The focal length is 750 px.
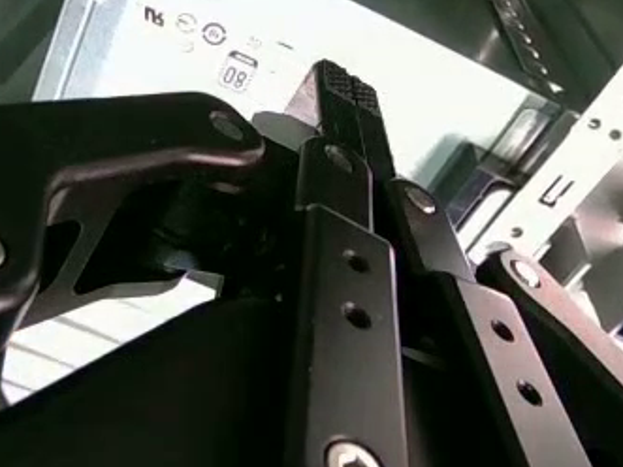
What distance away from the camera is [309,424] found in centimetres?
6.7

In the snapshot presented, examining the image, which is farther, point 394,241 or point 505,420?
point 394,241

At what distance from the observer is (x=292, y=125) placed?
0.459 feet

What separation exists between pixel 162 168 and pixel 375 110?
6.4 centimetres

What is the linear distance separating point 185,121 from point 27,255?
41 millimetres

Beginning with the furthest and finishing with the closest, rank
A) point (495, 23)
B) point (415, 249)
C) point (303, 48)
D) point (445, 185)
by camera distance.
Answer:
point (495, 23), point (445, 185), point (303, 48), point (415, 249)

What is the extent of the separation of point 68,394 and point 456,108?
16.6 centimetres

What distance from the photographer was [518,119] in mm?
215

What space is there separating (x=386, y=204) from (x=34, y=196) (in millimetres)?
61

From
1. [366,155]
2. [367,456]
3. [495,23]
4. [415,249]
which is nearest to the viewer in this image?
[367,456]

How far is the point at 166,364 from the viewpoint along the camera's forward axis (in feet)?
0.255

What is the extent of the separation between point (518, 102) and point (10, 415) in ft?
0.582

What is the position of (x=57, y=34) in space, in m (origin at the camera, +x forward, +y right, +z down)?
(0.205, -0.072, -0.056)

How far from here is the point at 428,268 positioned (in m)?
0.107

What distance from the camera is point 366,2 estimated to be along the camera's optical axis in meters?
0.200

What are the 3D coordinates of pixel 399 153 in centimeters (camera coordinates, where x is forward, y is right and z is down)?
(22.4, 2.7, -2.4)

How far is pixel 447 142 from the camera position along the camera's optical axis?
0.724 ft

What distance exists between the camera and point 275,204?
11.4cm

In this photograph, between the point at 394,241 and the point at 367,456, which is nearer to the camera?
the point at 367,456

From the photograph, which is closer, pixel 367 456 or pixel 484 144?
pixel 367 456

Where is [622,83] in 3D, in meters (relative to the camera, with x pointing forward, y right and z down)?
(0.191, 0.080, -0.039)

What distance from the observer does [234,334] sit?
3.37 inches

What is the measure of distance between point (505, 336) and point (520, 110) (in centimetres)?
13.1
